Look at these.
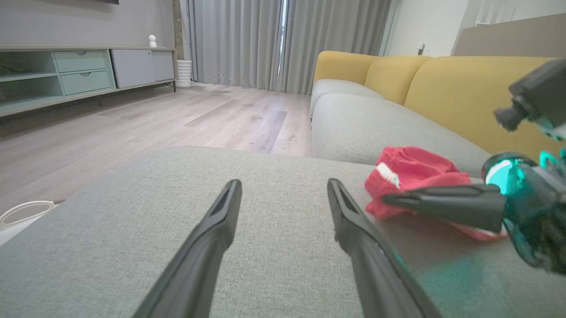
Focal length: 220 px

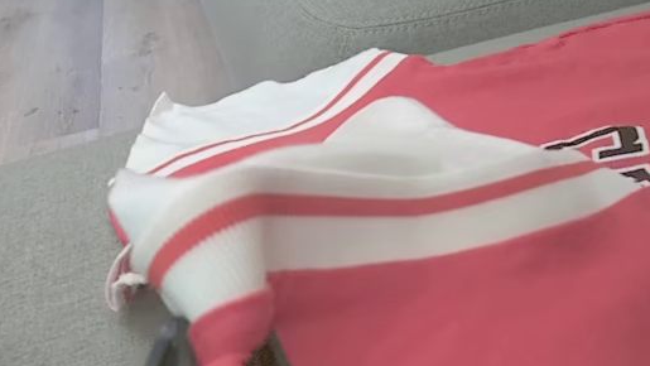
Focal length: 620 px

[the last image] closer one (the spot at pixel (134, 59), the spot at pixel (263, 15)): The spot at pixel (263, 15)
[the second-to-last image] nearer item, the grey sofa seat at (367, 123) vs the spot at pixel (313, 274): The spot at pixel (313, 274)
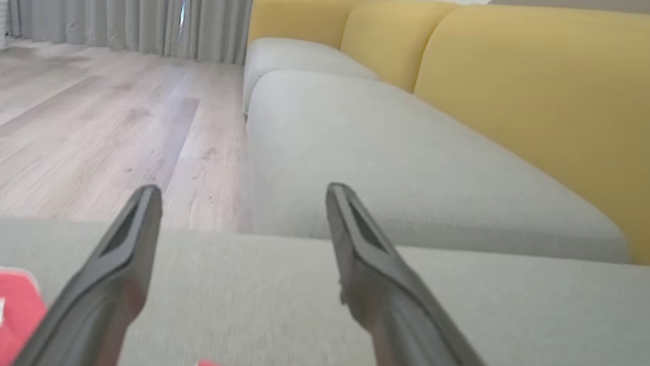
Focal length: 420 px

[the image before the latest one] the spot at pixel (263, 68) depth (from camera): 0.6 m
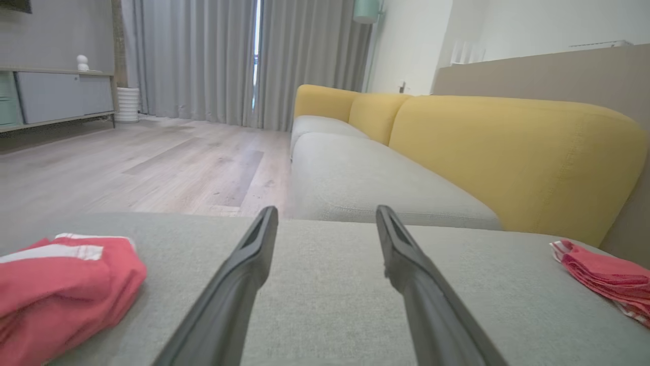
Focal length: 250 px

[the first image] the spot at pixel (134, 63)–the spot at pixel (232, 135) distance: 1.3 m
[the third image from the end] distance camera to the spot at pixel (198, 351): 0.1 m
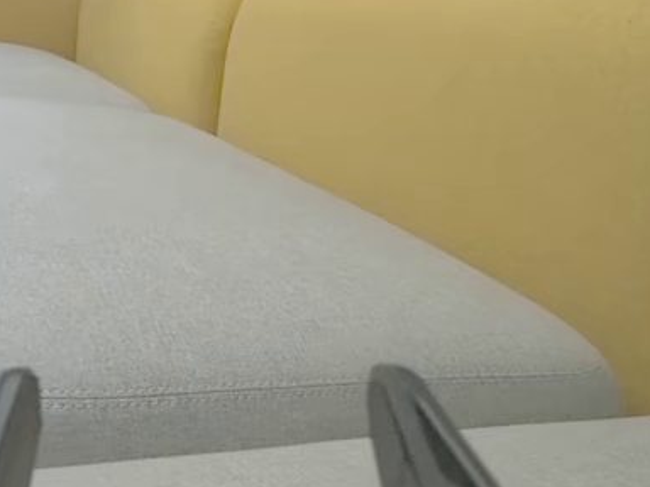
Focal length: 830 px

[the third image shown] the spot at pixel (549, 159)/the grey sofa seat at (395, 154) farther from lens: The spot at pixel (549, 159)
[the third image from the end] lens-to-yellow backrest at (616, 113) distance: 0.9 m
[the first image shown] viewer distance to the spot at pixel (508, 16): 1.3 m
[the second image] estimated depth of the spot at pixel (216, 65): 1.3 m
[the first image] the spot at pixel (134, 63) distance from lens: 1.9 m
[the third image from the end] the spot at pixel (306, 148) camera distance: 0.8 m
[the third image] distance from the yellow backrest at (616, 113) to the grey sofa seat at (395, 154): 0.4 m
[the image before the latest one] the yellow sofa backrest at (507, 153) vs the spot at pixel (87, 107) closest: The yellow sofa backrest at (507, 153)
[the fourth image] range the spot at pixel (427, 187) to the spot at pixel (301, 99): 2.2 m
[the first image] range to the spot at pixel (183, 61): 2.8 m
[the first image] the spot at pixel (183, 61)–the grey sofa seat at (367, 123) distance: 2.8 m
